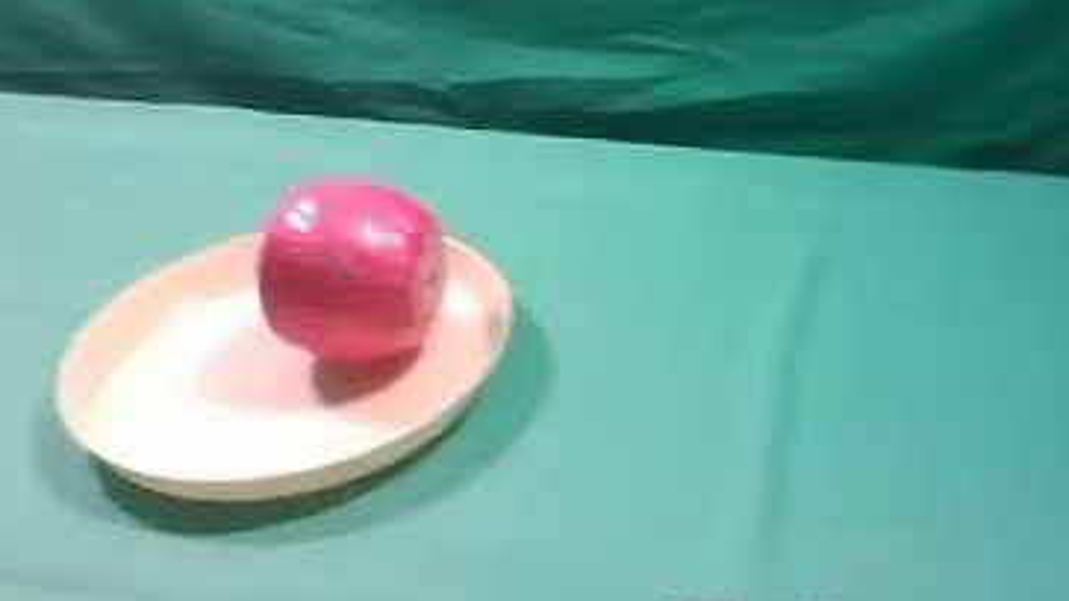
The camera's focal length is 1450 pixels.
The span of the glossy crimson apple from edge to edge is 7.1 cm.
The distance between the camera and the pale yellow plate comes out to 61.3 cm.
The distance between the camera and the glossy crimson apple comes out to 57.5 cm.
